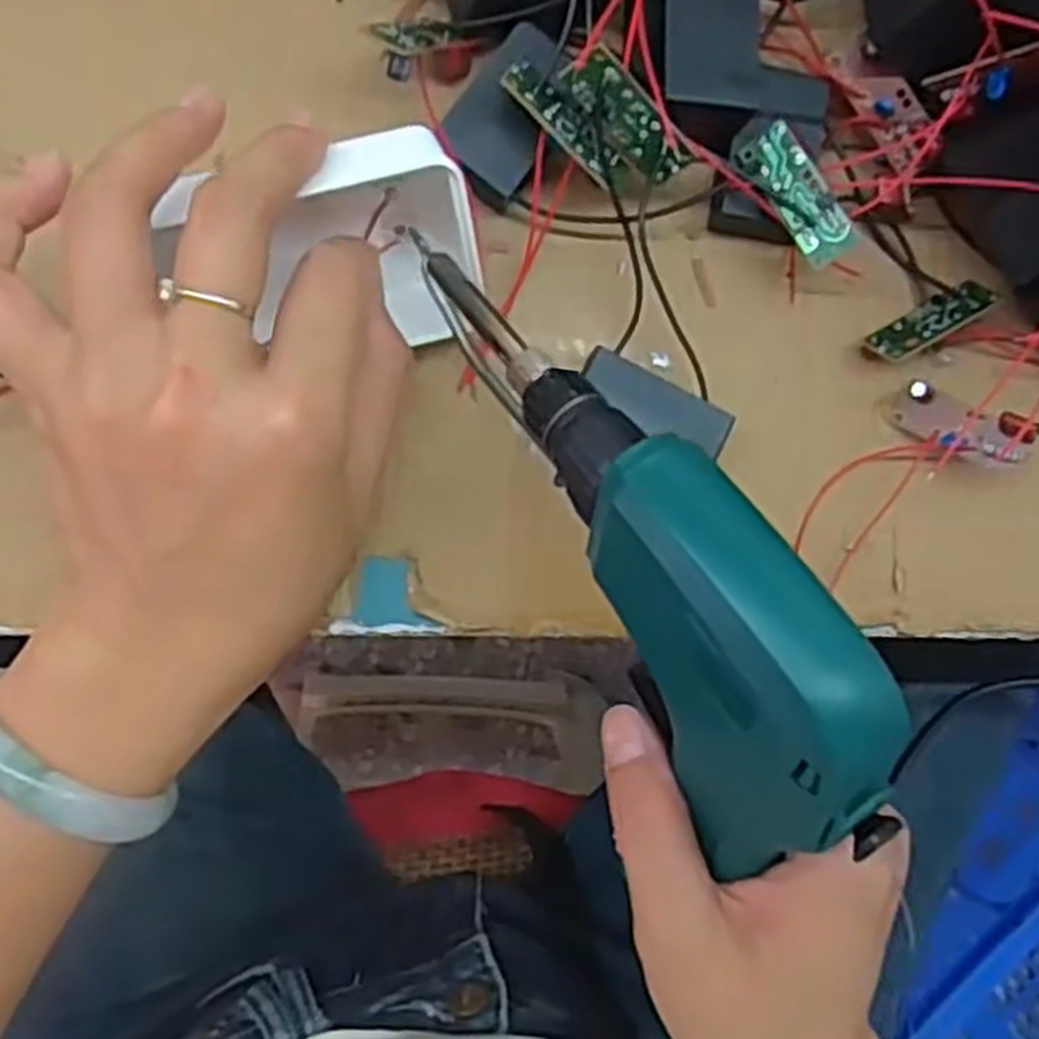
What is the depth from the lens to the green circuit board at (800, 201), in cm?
31.6
